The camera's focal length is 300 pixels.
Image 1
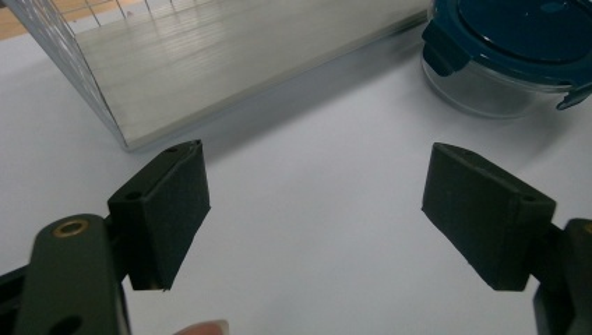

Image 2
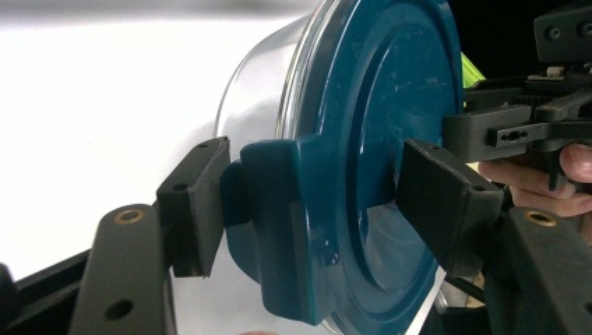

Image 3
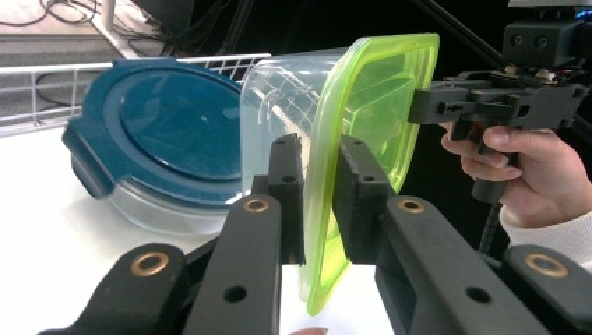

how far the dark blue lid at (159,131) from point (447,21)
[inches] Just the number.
43.9
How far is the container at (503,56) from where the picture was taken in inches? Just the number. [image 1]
8.8
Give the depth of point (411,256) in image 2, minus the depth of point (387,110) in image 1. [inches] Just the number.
-5.3
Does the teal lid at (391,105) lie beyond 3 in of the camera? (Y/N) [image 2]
Y
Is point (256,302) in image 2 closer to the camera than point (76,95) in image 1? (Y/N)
Y
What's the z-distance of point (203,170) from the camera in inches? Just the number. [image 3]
7.5
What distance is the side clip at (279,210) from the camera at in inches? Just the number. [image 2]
3.3
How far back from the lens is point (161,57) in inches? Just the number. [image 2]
6.3
